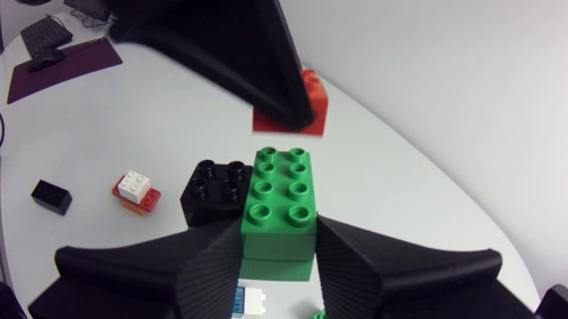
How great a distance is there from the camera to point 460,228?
46.4cm

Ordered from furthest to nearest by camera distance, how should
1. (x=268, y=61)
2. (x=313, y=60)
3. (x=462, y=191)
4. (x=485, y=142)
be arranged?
(x=313, y=60), (x=462, y=191), (x=485, y=142), (x=268, y=61)

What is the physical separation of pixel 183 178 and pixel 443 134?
2.075 ft

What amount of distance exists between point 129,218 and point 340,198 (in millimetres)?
333

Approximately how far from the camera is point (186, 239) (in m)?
0.07

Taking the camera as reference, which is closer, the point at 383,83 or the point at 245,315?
the point at 245,315

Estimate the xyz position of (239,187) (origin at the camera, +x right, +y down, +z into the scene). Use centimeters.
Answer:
(-2.0, 1.3, 11.5)

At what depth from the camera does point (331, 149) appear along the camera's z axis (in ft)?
1.73

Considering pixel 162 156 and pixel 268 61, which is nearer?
pixel 268 61

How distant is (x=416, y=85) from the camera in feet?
1.98

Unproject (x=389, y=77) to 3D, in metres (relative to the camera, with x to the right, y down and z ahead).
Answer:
(0.293, -0.229, 0.650)

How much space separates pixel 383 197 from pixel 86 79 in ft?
2.35

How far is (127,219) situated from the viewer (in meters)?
0.29

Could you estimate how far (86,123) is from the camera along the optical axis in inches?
14.78

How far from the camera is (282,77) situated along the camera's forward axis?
8.8cm

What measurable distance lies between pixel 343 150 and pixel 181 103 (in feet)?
1.17

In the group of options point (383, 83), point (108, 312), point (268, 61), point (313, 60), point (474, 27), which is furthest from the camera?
point (313, 60)

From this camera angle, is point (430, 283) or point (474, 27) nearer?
point (430, 283)

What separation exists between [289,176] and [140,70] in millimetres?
599

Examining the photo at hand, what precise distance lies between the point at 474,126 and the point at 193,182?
26.64 inches

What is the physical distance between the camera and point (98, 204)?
28.6 centimetres

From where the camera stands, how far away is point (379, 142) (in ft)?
1.99

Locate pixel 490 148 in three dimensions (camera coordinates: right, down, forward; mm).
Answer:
(535, -26, 506)
